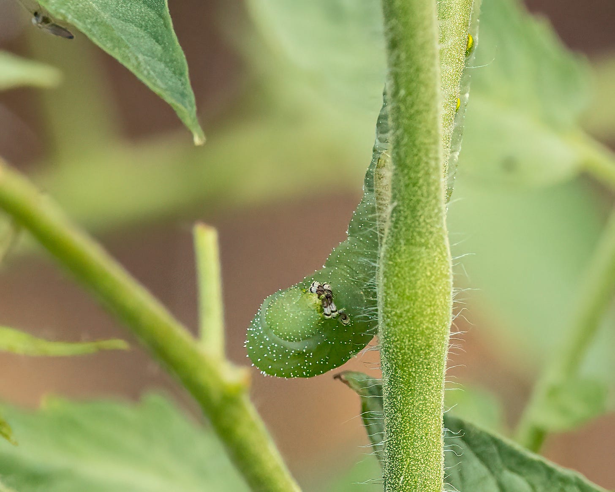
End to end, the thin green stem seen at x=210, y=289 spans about 0.6 inches.
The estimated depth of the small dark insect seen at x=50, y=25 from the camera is 4.3 inches.
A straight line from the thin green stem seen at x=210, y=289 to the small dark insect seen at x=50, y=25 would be 1.6 inches long.
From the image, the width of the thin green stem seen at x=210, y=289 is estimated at 0.1 inches.
